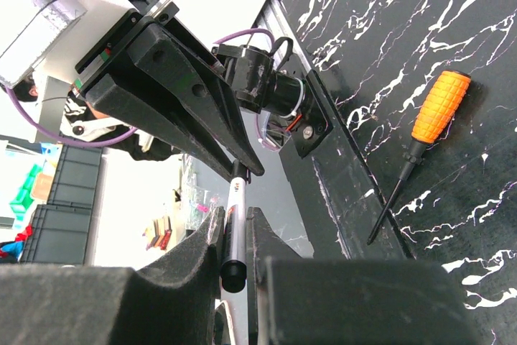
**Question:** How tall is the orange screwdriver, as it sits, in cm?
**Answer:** Approx. 2.6 cm.

